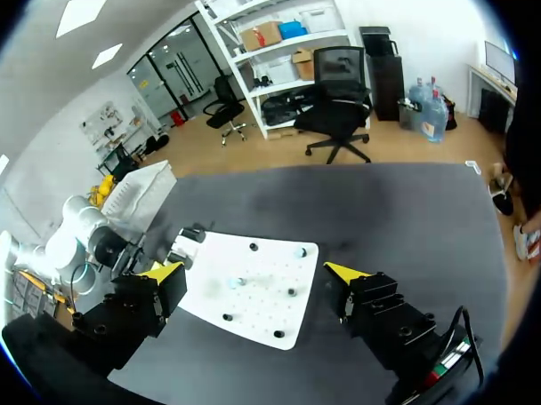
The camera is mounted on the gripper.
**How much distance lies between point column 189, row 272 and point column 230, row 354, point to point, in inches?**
~6.7 inches.

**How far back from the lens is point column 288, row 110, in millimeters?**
~1780 millimeters.

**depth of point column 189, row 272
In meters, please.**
~0.307 meters.

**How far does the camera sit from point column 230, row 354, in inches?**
~7.7 inches.

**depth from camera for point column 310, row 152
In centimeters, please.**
~161.6 centimeters.

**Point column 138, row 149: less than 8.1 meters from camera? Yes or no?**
Yes.

